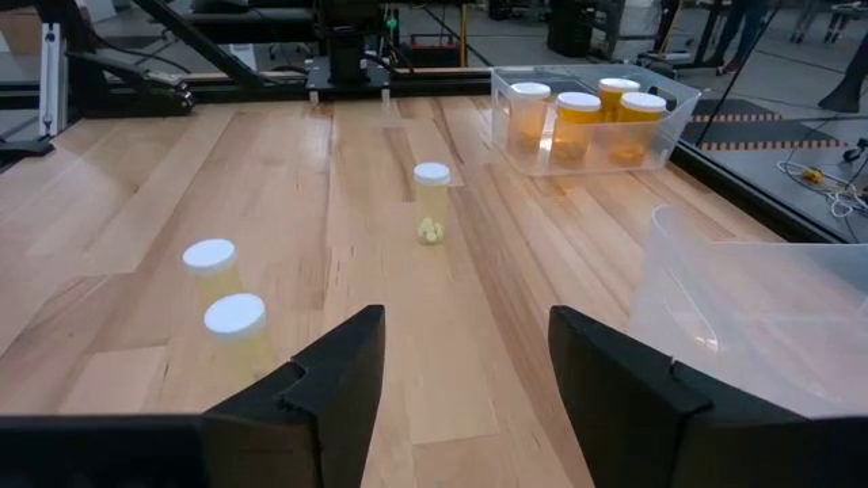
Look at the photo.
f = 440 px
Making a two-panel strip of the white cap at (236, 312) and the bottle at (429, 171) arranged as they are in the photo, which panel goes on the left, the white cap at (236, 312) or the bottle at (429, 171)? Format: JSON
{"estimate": "the white cap"}
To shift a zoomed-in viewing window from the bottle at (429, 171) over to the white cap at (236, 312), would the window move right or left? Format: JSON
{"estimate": "left"}
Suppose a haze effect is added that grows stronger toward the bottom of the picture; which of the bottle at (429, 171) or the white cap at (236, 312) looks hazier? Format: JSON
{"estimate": "the white cap"}
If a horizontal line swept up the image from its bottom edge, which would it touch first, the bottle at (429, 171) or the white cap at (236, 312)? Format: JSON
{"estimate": "the white cap"}
